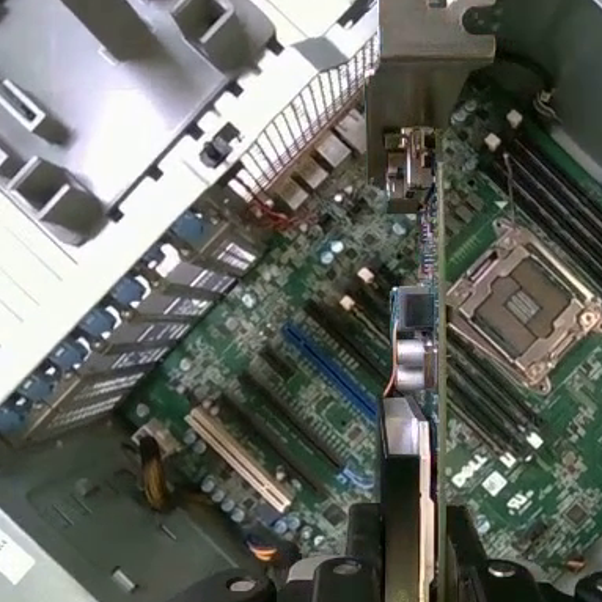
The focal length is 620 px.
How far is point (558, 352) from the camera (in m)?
0.397
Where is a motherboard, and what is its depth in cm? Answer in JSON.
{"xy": [593, 359], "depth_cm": 40.1}
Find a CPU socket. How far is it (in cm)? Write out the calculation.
Position in the image: (524, 310)
Endpoints: (475, 265), (567, 353)
Size in pixels = √((567 - 475)² + (353 - 265)²) = 127 px
True size ≈ 8.1 cm
Depth = focal length × true size / size in pixels = 620 × 8.1 / 127 = 39.5 cm
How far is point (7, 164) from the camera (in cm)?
39.4
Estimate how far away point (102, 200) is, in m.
0.417
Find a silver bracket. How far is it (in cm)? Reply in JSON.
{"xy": [429, 52], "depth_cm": 12.8}
